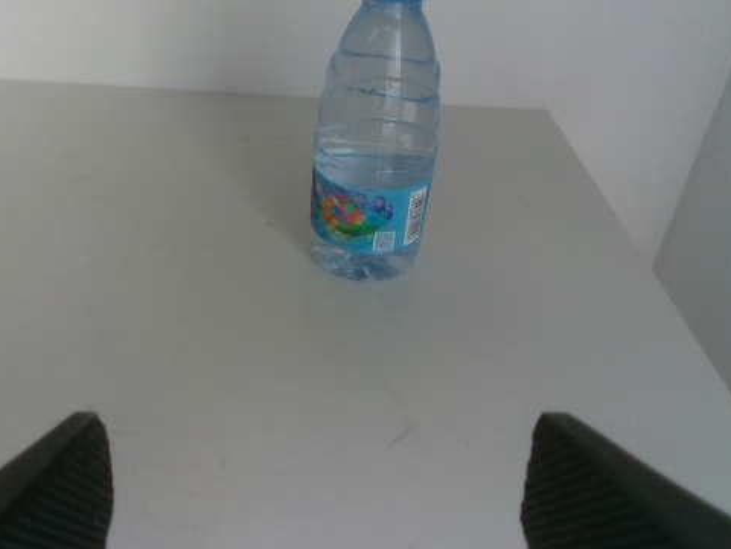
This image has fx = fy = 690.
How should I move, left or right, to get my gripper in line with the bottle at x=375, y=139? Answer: Right, that's it.
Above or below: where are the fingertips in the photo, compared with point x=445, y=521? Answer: In the photo, the fingertips are above point x=445, y=521.
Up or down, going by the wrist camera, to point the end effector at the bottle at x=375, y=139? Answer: Nudge it up.
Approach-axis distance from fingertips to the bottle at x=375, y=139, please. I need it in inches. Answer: That'd be 9.6 inches.
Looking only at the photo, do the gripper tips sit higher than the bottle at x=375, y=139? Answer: No.
